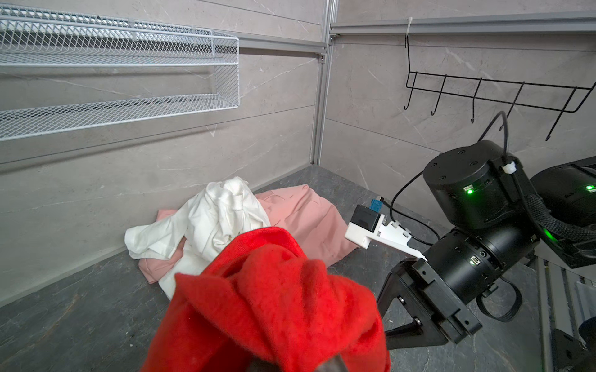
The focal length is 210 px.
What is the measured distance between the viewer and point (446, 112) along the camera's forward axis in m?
0.57

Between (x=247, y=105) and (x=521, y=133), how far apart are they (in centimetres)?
69.9

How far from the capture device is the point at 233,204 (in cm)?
40.6

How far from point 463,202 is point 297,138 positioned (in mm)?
679

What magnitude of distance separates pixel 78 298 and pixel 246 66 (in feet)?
2.00

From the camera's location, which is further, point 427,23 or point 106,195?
point 427,23

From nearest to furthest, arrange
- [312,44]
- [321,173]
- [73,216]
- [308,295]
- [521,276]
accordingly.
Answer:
[308,295] → [73,216] → [521,276] → [312,44] → [321,173]

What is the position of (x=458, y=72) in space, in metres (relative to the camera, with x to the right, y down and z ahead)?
(0.411, -0.252, 0.532)

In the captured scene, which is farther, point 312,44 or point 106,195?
point 312,44

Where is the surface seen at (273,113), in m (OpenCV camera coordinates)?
(-0.085, -0.205, 0.705)

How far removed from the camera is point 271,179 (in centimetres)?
80.5

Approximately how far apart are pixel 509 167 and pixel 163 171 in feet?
2.07

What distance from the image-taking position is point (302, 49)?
674 millimetres

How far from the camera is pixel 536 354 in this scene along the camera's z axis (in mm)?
352

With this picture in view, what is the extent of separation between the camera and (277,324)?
0.07 metres

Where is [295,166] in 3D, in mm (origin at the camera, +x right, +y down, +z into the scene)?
(-11, -44, 882)

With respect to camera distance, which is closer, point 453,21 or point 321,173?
point 453,21

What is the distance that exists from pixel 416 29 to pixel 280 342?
70.8 cm

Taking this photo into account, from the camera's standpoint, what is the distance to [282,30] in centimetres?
62.1

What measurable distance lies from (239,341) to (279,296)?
18 millimetres

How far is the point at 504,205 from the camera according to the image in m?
0.19

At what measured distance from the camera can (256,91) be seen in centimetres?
63.5

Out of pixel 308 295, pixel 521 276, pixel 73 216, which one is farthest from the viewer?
pixel 521 276
